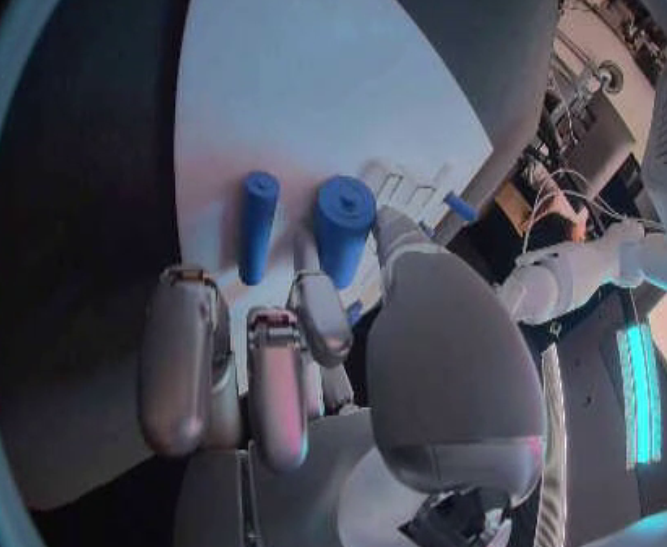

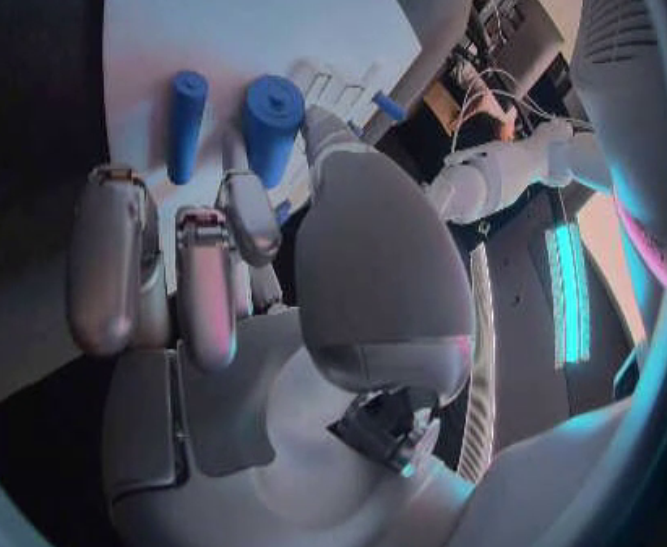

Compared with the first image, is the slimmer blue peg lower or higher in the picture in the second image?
higher
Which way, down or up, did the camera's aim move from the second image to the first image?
up
